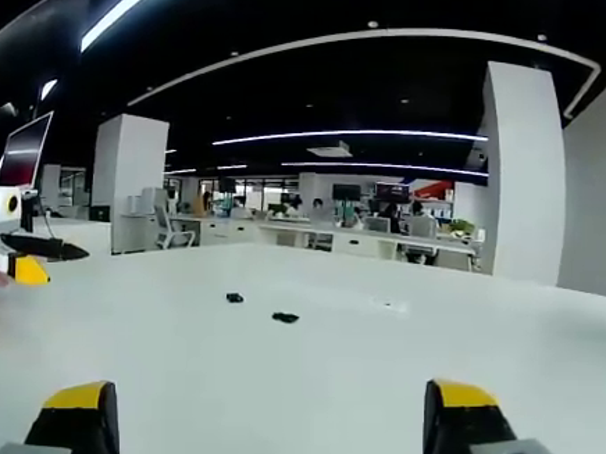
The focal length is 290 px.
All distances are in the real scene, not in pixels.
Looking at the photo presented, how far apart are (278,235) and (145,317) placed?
3.010 meters

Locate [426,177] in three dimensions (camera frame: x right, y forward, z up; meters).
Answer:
(2.351, 5.212, 0.991)

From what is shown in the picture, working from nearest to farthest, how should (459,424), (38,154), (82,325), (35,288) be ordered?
(459,424), (82,325), (35,288), (38,154)

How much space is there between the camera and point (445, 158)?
5018mm

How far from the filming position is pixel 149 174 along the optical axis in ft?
15.187

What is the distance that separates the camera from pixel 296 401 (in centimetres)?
19.4

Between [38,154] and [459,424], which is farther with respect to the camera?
[38,154]

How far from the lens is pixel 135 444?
0.385 ft

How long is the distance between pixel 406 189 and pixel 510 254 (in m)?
2.899

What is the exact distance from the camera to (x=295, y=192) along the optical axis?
5201 millimetres

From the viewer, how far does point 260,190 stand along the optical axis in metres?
5.280

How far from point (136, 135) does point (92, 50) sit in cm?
218.5

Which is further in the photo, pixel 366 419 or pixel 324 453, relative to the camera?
pixel 366 419

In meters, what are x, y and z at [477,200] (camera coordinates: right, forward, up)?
(3.379, 4.946, 0.594)

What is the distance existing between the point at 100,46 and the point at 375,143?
4.667 meters

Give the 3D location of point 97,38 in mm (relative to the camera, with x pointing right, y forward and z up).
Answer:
(-2056, 2063, 2136)

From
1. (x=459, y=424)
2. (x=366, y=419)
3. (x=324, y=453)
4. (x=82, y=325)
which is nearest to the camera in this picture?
(x=459, y=424)

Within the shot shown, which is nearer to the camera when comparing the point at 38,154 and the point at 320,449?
the point at 320,449

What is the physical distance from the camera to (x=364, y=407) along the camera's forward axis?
0.627ft

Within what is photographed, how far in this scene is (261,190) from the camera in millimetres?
5268

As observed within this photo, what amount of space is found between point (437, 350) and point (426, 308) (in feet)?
0.556

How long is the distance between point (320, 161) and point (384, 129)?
1290 mm

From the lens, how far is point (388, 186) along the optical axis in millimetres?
4978
